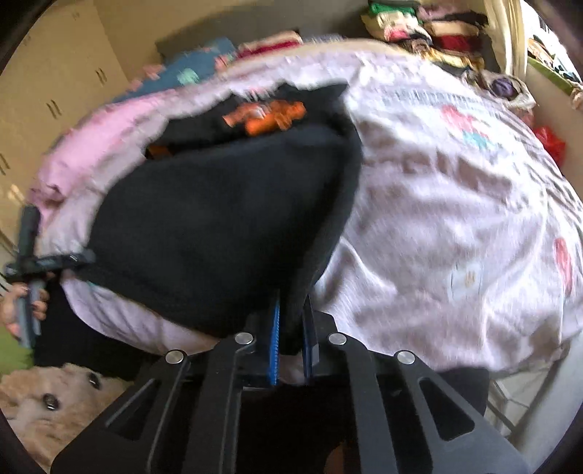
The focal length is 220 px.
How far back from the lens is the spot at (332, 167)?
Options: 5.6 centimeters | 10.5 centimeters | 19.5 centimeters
19.5 centimeters
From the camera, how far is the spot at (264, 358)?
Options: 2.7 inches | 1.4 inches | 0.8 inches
2.7 inches
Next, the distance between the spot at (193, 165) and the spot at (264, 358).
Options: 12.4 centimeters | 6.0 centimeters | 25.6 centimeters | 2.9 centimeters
25.6 centimeters
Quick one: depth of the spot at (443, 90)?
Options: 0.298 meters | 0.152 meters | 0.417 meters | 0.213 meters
0.298 meters
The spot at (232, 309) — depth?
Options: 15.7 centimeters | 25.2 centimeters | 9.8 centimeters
15.7 centimeters
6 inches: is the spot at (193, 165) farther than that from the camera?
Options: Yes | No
Yes
